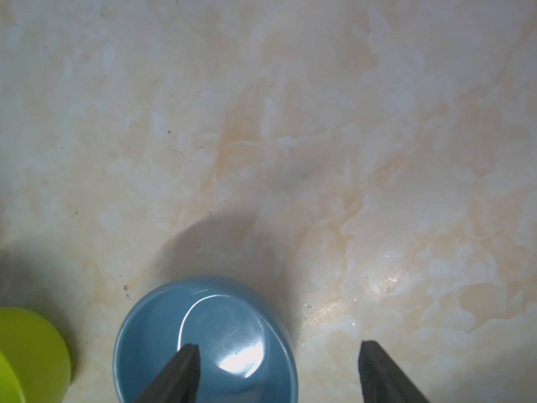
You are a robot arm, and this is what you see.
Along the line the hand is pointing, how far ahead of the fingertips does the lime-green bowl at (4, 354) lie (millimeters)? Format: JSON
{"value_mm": 33}
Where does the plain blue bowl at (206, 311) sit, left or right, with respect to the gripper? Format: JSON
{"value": "left"}
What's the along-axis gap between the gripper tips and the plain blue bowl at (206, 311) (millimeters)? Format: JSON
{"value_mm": 62}
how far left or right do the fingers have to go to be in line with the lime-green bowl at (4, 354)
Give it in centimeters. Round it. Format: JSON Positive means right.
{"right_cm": -17}
